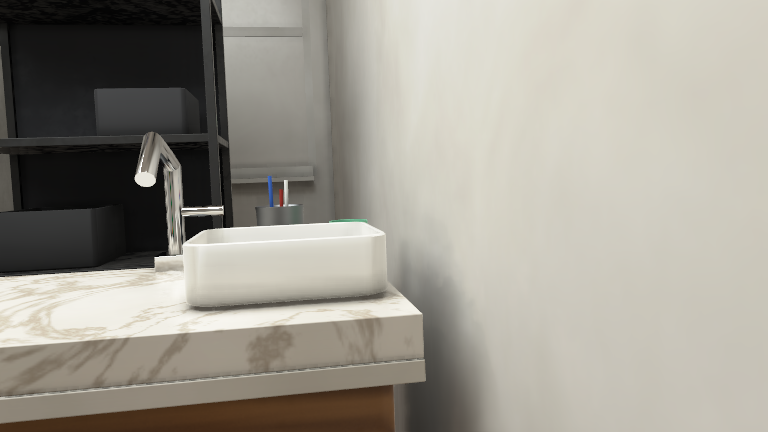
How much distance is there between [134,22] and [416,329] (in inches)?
61.23

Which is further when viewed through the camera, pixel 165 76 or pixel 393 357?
pixel 165 76

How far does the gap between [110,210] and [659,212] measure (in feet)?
5.41

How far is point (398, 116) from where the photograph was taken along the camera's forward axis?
1.26 meters

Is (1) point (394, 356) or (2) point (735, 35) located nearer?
(2) point (735, 35)

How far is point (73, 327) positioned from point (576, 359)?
0.62 m

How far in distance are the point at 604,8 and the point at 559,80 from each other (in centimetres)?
8.8

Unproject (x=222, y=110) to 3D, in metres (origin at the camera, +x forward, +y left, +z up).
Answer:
(1.928, 0.529, 0.346)

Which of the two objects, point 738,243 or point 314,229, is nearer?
point 738,243

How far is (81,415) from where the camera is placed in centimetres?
70.1

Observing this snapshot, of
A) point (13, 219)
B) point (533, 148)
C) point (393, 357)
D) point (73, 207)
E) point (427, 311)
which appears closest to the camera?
point (533, 148)

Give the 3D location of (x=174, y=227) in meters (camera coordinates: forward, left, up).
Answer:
(1.239, 0.441, -0.024)

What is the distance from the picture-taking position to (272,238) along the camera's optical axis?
110.7cm

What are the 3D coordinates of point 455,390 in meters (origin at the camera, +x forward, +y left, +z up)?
(0.927, -0.113, -0.275)

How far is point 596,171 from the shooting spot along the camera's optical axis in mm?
481

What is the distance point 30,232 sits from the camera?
5.113ft

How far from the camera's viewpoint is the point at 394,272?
4.582 ft

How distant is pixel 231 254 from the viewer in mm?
831

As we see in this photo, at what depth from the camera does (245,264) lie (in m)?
0.83

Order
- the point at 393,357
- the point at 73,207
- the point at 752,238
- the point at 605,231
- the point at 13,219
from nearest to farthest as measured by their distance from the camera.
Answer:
the point at 752,238 < the point at 605,231 < the point at 393,357 < the point at 13,219 < the point at 73,207

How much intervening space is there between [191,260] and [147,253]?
1152mm

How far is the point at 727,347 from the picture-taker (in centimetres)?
34.7

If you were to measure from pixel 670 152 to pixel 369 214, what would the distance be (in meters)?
1.39
